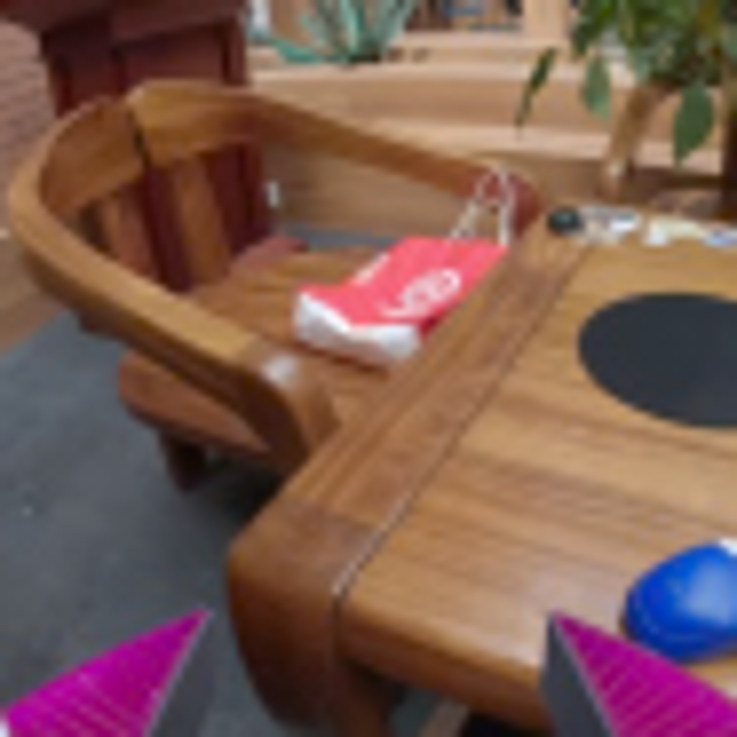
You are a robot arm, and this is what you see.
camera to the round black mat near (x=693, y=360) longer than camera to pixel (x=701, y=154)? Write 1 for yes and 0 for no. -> 0
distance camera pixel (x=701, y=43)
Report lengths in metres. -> 1.033 m
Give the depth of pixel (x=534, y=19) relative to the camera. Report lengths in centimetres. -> 404.0 cm
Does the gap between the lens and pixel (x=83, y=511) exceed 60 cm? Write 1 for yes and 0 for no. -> 1
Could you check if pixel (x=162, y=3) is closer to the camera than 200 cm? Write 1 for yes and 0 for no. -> 1
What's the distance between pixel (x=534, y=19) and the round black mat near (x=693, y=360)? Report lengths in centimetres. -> 426.1 cm
